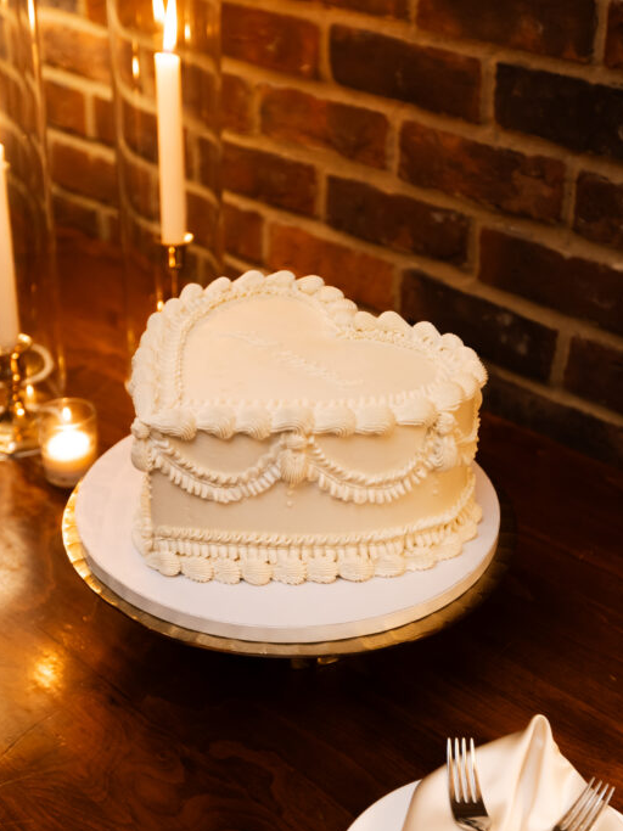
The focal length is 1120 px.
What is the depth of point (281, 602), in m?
0.836
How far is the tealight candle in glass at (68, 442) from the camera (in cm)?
110.9
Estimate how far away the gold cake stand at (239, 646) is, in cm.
83.0
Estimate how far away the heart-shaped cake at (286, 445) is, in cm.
85.0
